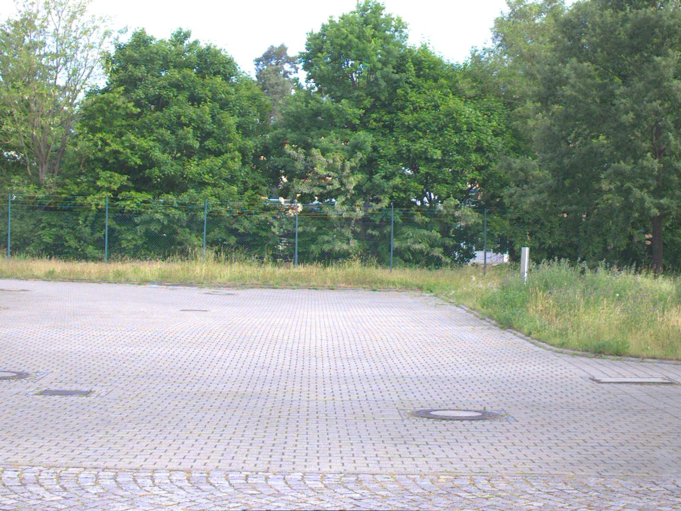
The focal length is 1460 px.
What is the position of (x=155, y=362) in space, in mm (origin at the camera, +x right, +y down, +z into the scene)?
(-2279, 1304, 17927)

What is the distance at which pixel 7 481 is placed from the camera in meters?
8.68

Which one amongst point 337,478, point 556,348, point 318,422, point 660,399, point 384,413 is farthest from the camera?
point 556,348

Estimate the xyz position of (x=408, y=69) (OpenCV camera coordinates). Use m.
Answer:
(2.74, -7.47, 59.11)

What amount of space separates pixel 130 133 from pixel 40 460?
164 ft

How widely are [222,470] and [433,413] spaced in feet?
13.4

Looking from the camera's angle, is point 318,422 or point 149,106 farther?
point 149,106

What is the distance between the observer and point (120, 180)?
57.2 metres

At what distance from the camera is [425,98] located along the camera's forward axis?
59.2 meters

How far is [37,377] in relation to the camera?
1571 cm

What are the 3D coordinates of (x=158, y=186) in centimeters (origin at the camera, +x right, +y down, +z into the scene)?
(-742, -281, 5947)

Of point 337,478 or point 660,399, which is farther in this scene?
point 660,399

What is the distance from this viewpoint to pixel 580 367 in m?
17.9

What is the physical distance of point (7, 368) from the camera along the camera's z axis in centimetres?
1660

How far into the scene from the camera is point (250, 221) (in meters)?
58.8

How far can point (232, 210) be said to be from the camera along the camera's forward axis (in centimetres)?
5759

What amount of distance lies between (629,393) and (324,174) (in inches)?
1742

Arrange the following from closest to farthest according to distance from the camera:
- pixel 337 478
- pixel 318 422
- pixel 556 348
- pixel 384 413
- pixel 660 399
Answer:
pixel 337 478 < pixel 318 422 < pixel 384 413 < pixel 660 399 < pixel 556 348

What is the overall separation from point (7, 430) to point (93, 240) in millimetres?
48236

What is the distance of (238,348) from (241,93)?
41.1 meters

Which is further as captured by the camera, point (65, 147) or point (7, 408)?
point (65, 147)

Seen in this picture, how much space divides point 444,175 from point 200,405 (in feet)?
170

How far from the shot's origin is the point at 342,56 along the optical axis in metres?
60.6
